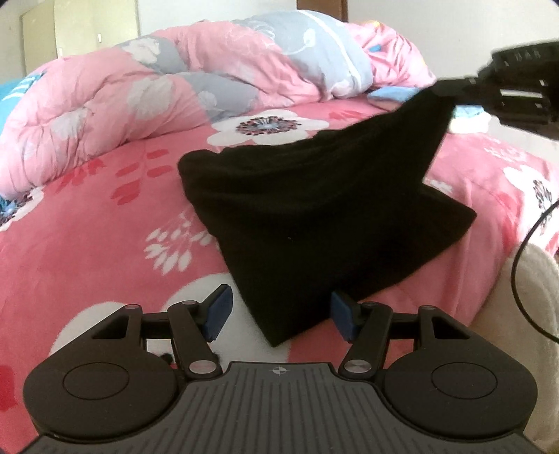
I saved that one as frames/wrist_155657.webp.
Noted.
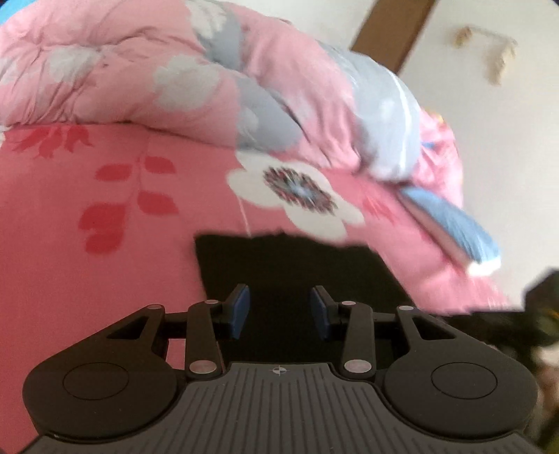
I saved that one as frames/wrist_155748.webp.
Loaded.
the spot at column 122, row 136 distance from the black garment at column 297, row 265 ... 0.320 meters
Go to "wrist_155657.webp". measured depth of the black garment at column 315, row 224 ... 0.208 meters
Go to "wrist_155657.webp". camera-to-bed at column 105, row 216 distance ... 0.277 meters
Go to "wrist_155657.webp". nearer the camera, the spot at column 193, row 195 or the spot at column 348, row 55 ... the spot at column 193, row 195
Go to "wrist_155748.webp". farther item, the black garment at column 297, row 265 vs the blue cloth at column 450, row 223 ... the blue cloth
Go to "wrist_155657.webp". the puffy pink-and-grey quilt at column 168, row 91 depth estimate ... 0.435 meters
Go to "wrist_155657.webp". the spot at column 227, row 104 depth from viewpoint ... 0.529 meters
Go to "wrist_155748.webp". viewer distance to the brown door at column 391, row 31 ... 1.594 meters
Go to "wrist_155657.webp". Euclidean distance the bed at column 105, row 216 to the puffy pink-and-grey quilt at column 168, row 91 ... 0.305 meters
